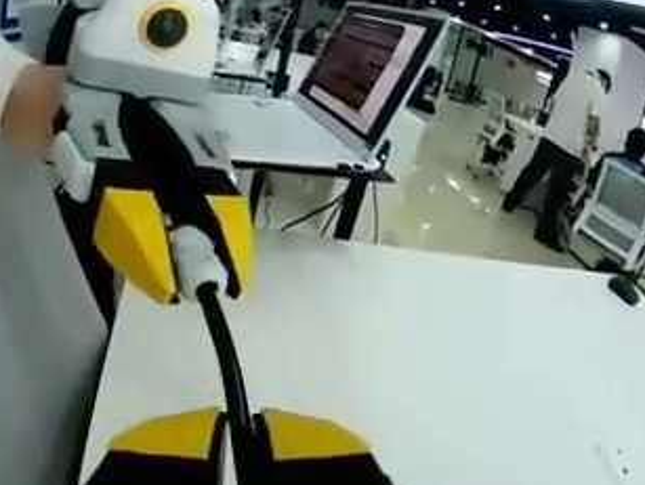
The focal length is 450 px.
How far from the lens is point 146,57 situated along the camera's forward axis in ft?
0.648

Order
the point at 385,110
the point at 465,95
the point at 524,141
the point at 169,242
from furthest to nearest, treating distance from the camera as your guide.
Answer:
the point at 465,95
the point at 524,141
the point at 385,110
the point at 169,242

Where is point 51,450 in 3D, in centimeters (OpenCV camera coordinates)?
(-20.7, 17.3, 27.6)

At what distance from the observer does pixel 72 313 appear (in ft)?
1.173

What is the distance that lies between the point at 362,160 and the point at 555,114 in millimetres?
3305

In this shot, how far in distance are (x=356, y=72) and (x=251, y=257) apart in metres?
0.618

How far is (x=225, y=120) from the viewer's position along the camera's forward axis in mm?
672

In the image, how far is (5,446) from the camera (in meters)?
0.229

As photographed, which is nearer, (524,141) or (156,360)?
(156,360)

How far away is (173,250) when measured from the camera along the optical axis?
0.531 ft

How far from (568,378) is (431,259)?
1.068 ft

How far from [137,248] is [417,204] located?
10.540ft

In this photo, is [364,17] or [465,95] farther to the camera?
[465,95]

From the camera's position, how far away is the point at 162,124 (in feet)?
0.658

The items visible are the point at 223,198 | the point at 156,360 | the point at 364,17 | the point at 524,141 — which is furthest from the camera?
the point at 524,141

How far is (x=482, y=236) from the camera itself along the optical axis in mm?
3070

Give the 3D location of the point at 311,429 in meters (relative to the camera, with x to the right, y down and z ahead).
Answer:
(-0.001, 0.046, 0.103)

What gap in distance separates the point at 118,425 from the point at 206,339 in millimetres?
147

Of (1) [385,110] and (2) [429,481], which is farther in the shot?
(1) [385,110]

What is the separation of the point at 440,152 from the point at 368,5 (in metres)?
4.423

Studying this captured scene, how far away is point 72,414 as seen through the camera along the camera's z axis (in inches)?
12.58

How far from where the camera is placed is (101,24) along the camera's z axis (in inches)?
7.02

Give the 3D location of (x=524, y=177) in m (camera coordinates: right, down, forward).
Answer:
(1.774, -0.529, 3.537)
